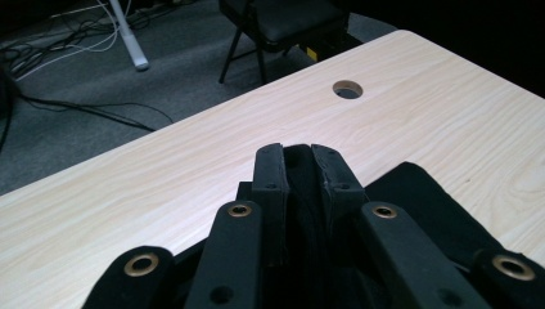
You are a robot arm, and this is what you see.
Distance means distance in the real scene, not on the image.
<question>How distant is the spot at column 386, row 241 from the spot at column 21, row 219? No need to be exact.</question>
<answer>0.41 m.</answer>
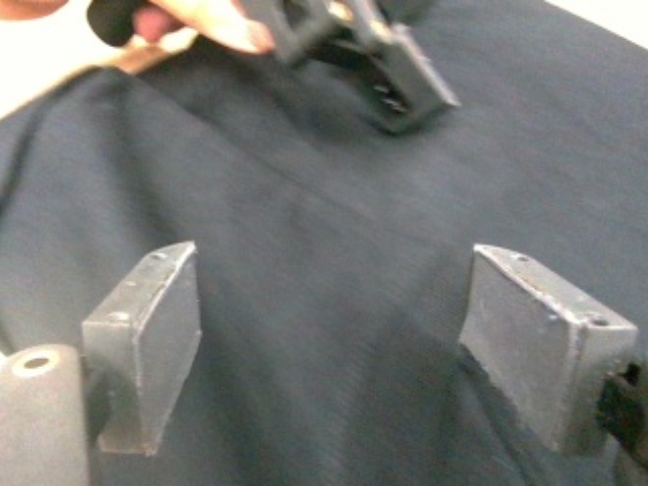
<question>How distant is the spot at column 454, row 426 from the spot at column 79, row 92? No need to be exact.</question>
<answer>0.18 m.</answer>
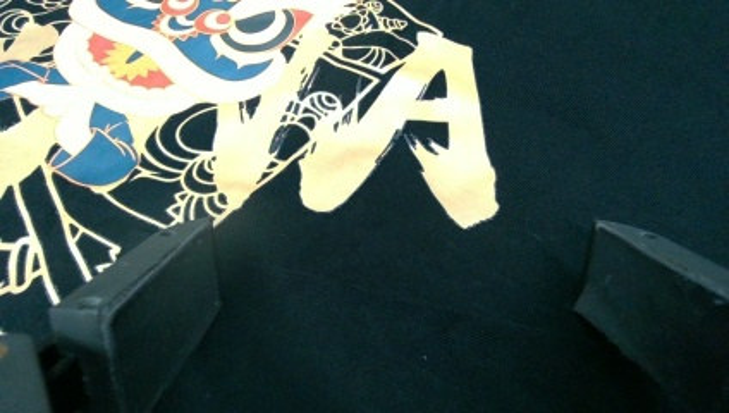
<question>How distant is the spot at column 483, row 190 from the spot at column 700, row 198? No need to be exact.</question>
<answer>0.06 m.</answer>
